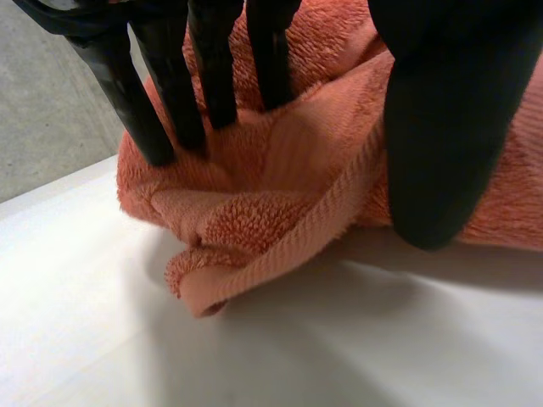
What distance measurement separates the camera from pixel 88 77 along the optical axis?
57.1 cm

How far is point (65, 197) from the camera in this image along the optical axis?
0.406 meters

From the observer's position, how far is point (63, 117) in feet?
1.847

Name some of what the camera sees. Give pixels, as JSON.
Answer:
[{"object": "towel", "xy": [280, 195]}]

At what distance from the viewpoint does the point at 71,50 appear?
0.551m

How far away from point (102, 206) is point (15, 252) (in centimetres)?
7.9

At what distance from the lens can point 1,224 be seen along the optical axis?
1.218 feet

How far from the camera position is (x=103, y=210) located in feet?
1.043

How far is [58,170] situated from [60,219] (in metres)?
0.301

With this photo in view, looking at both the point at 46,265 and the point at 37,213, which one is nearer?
the point at 46,265

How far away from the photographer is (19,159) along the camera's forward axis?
54.2 centimetres

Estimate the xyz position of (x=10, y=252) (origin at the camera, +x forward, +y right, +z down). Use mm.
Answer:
(286, -227, 40)

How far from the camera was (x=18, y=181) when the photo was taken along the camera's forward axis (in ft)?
1.792

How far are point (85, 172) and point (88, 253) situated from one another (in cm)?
35.7

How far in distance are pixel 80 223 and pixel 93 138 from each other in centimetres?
35.4

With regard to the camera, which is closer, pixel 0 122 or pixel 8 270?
pixel 8 270

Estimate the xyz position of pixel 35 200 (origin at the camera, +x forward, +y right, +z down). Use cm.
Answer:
(46.6, -33.5, -0.8)
